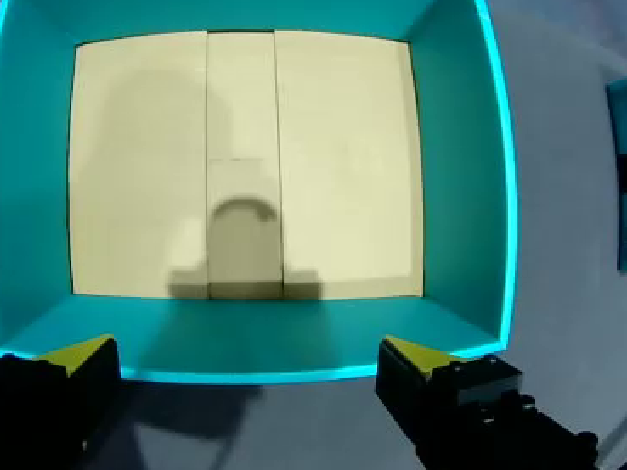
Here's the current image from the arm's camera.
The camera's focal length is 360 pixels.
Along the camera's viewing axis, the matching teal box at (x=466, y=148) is 27.0 cm out.
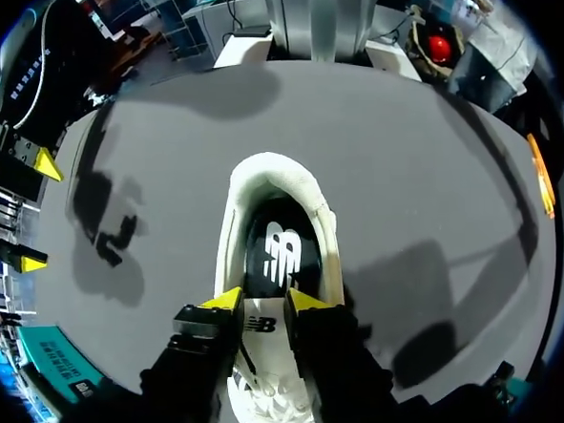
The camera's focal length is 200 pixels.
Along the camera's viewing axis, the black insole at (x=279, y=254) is 13.9 cm out.
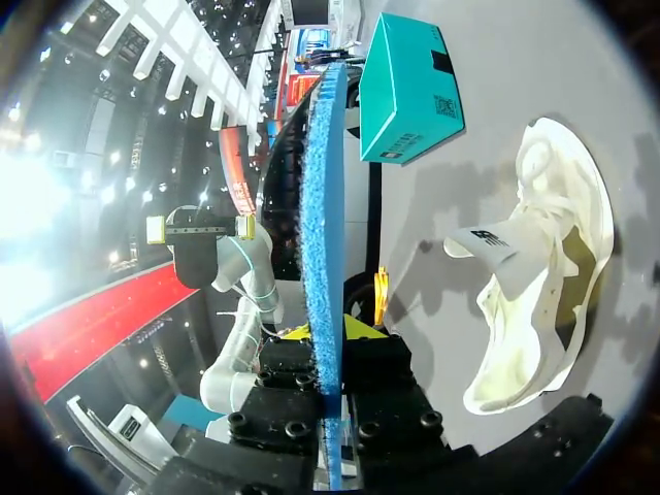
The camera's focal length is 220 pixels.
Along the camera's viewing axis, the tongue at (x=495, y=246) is 9.7 cm out.
